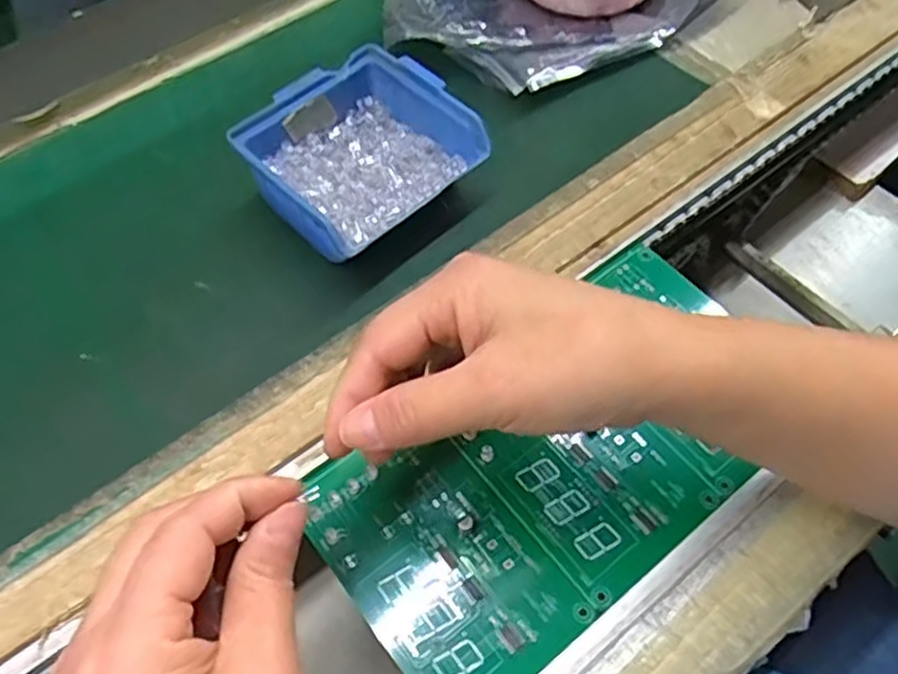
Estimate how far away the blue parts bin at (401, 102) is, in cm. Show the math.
Edges: (271, 208), (443, 81)
True span ≈ 11.1 cm
Span in pixels = √((443 - 271)² + (208 - 81)²) = 214 px
Focal length ≈ 730 px
Depth = focal length · true span / span in pixels = 730 · 11.1 / 214 = 37.9 cm
